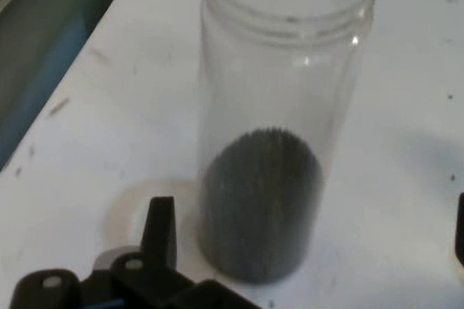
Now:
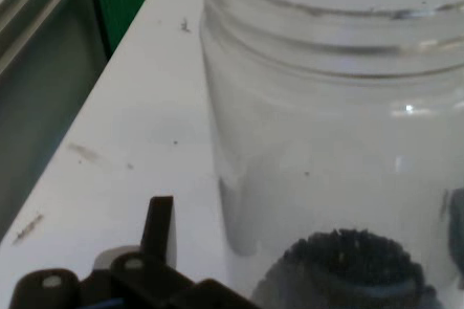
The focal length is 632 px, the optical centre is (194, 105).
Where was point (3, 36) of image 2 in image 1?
out of view
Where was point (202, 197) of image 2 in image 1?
[186, 100]
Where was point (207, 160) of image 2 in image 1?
[193, 74]
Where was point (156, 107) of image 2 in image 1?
[158, 28]
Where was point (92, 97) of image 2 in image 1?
[108, 14]
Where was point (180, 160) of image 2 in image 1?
[172, 72]
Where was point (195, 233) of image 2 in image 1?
[178, 125]
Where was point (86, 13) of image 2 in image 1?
out of view
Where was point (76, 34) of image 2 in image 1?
out of view
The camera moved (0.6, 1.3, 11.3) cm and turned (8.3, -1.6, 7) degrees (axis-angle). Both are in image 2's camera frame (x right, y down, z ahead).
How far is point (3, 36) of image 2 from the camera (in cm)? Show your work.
In image 1: out of view, so can't triangulate
Depth by eye: about 51.4 cm
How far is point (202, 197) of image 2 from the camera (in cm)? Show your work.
In image 1: (186, 100)
Lens distortion: small
Without the rotation = (186, 100) rotated by (-8.3, 1.6, -7) degrees = (209, 192)
Shift in x = 209 - 202 = 7 px, too small to triangulate
Depth by eye: about 31.3 cm
